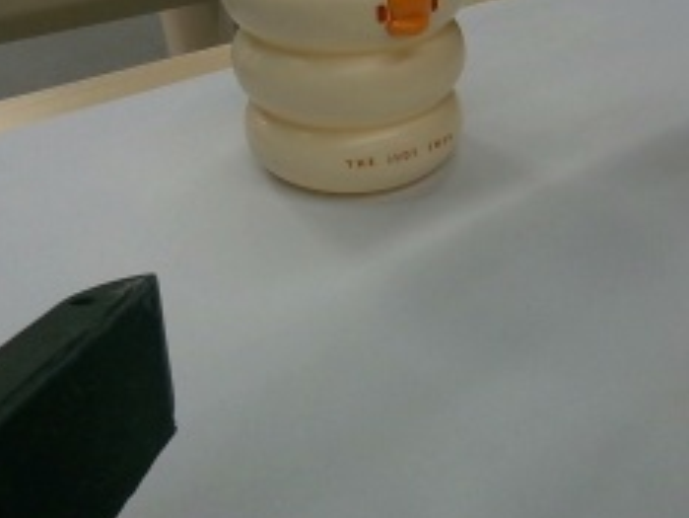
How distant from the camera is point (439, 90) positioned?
0.270 meters

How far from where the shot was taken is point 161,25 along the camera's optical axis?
74.60 inches

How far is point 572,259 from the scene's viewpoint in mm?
249

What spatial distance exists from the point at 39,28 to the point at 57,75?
240 millimetres

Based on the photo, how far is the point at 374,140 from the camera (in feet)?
0.885

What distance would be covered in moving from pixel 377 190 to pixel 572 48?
220mm

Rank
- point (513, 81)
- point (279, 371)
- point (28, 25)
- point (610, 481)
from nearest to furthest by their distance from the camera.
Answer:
point (610, 481) → point (279, 371) → point (513, 81) → point (28, 25)

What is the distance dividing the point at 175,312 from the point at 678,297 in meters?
0.186

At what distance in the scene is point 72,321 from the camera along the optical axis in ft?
0.259

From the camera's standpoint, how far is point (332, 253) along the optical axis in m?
0.262

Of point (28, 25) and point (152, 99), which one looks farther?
point (28, 25)

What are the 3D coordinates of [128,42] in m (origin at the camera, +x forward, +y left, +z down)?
(1.874, 0.598, -0.607)

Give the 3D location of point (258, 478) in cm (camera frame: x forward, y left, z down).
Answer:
(18.5, 2.3, 6.2)

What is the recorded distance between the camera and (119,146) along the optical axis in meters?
0.344

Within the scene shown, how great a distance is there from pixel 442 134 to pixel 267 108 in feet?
0.251

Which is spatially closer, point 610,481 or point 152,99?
point 610,481

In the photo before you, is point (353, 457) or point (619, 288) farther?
point (619, 288)

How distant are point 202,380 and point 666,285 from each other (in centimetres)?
17.2

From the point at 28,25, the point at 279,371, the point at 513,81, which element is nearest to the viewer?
the point at 279,371

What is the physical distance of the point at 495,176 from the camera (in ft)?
0.981

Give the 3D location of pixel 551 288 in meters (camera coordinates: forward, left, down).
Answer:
(0.236, -0.079, 0.011)

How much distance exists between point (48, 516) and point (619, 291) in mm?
211

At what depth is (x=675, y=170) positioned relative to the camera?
294mm
